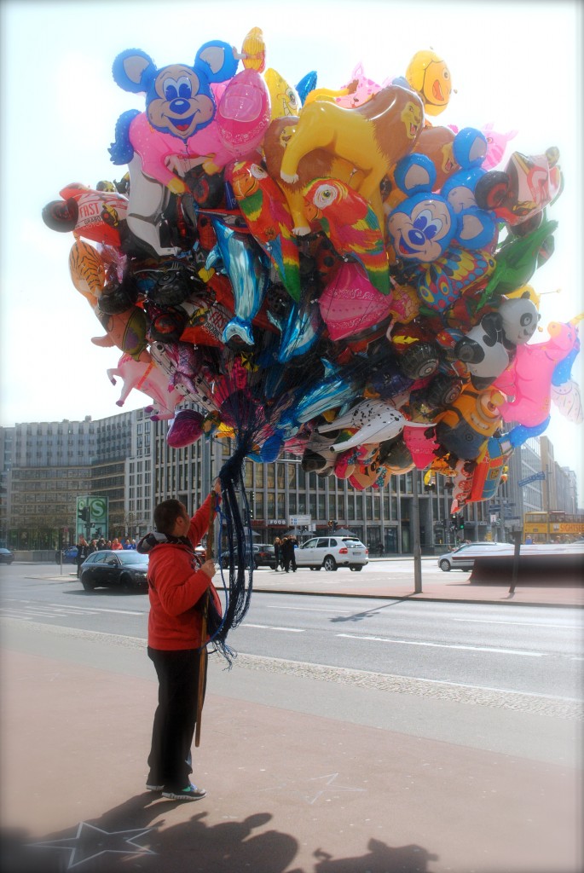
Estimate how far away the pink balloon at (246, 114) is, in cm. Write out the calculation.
Opposite edges: (244, 69), (244, 159)
Physical size ≈ 38.3 cm
Size in pixels = 159 − 69 = 90 px
Focal length ≈ 710 px
Depth = focal length × physical size / size in pixels = 710 × 38.3 / 90 = 302.1 cm
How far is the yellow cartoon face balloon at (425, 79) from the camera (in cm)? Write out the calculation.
Opposite edges: (415, 53), (447, 107)
Physical size ≈ 29.0 cm
Size in pixels = √((447 − 415)² + (107 − 53)²) = 63 px
Depth = focal length × physical size / size in pixels = 710 × 29.0 / 63 = 326.8 cm
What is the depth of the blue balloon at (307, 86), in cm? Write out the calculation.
Opposite edges: (316, 71), (302, 105)
Physical size ≈ 18.0 cm
Size in pixels = √((316 − 302)² + (105 − 71)²) = 37 px
Depth = focal length × physical size / size in pixels = 710 × 18.0 / 37 = 345.4 cm
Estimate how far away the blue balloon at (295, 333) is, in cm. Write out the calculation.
Opposite edges: (292, 304), (302, 355)
Physical size ≈ 24.4 cm
Size in pixels = √((302 − 292)² + (355 − 304)²) = 52 px
Depth = focal length × physical size / size in pixels = 710 × 24.4 / 52 = 333.2 cm
